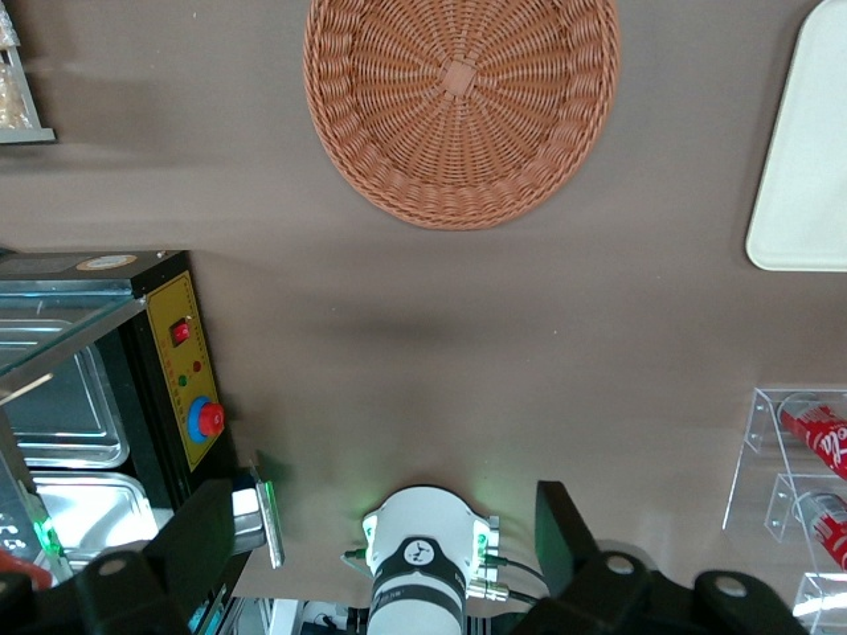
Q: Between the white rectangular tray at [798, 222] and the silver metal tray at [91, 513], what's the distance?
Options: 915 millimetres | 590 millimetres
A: 915 millimetres
